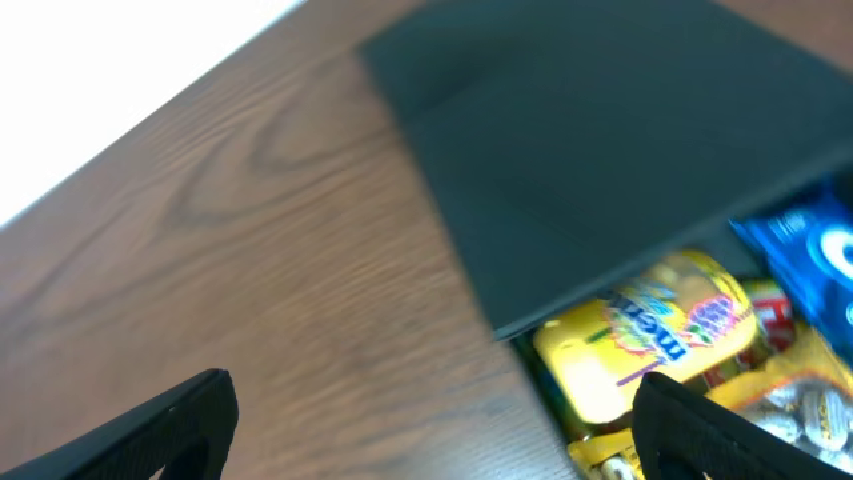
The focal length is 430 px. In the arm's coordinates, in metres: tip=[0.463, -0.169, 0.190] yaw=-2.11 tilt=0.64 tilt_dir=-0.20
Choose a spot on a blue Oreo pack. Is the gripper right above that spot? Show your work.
Blue Oreo pack: pixel (801, 238)
Going straight down, the gripper lands at: (500, 334)
Gap right in the picture ≈ 0.152 m
Gap up in the picture ≈ 0.054 m
Picture right, in the arm's axes = (cos(yaw), sin(yaw)) = (cos(-2.11), sin(-2.11)) = (-0.513, -0.858)
Picture up, in the arm's axes = (-sin(yaw), cos(yaw)) = (0.858, -0.513)
Move = gap right · picture right + gap up · picture up = 0.152 · (-0.513, -0.858) + 0.054 · (0.858, -0.513) = (-0.032, -0.158) m
Target = tip + move = (0.463, -0.169) + (-0.032, -0.158) = (0.431, -0.327) m
Length of the move = √((-0.032)² + (-0.158)²) = 0.161 m
Lined up (within 0.02 m)? 0.161 ≥ 0.02, so no
